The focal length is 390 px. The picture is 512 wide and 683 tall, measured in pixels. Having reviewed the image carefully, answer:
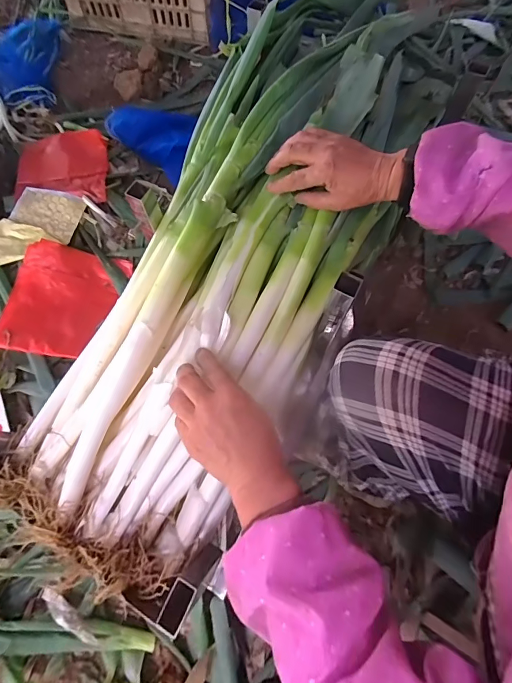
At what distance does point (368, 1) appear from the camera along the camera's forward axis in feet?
1.697

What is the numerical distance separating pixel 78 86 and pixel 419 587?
1470mm

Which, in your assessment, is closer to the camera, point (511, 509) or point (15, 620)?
point (511, 509)

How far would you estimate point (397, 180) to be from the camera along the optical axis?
1.314 ft

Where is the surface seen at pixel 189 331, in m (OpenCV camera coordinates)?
(-0.078, -0.019, 0.457)

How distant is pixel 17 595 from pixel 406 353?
72.8cm

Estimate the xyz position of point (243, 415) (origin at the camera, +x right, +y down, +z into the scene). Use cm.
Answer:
(-1.3, 6.2, 38.6)

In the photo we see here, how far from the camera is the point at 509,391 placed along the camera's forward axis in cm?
35.4

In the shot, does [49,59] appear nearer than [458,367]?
No

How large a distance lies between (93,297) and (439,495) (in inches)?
29.34

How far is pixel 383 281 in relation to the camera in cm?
90.9

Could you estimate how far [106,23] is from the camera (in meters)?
1.094

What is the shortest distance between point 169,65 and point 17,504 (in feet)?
3.992

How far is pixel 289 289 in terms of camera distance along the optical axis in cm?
46.2

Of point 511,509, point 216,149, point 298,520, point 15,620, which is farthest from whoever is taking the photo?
point 15,620

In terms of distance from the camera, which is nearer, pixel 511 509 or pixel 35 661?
pixel 511 509

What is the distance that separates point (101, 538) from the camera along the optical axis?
43.1 cm

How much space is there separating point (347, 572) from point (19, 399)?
27.24 inches

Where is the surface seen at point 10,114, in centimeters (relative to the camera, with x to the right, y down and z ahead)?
(-69.3, -64.5, 97.4)

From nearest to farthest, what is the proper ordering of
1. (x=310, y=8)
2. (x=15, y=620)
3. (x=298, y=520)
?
(x=298, y=520), (x=310, y=8), (x=15, y=620)

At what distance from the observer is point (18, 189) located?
2.891 ft

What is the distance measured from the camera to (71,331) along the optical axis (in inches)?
31.76

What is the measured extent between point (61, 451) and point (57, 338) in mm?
401
